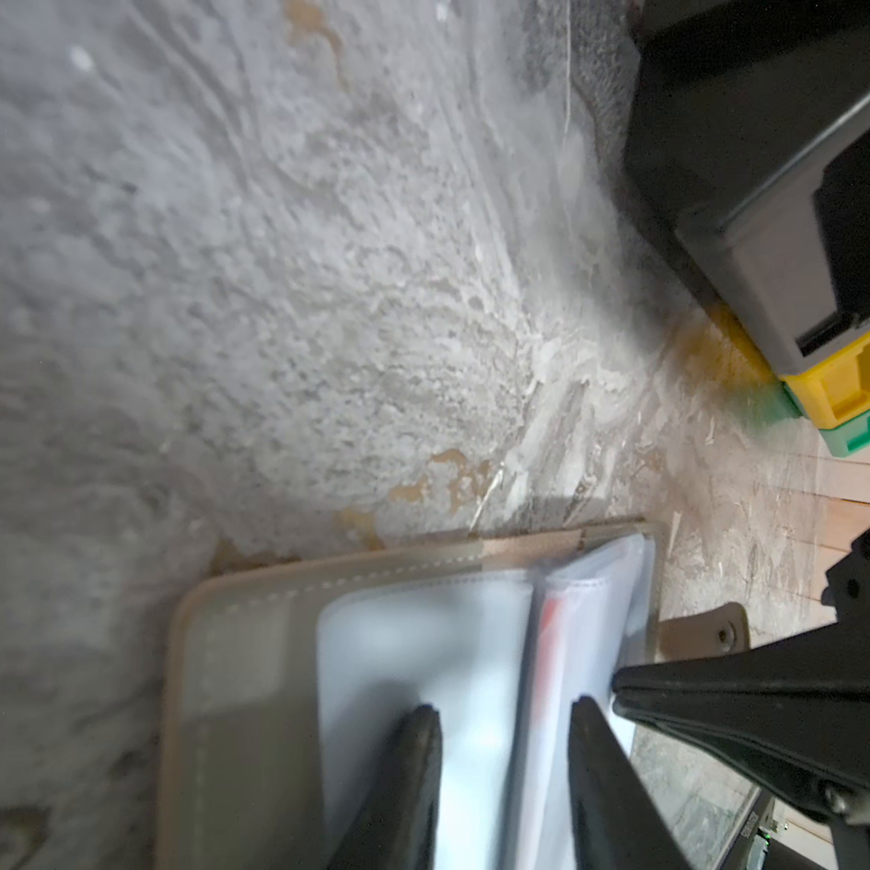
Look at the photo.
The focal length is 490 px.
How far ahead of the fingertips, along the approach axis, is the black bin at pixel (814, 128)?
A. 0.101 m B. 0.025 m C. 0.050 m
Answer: C. 0.050 m
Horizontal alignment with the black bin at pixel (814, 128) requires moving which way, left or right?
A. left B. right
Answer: B. right
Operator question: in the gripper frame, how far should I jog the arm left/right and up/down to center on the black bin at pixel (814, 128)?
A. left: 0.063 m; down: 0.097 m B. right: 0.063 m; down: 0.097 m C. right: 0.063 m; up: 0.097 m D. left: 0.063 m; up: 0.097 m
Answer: C. right: 0.063 m; up: 0.097 m
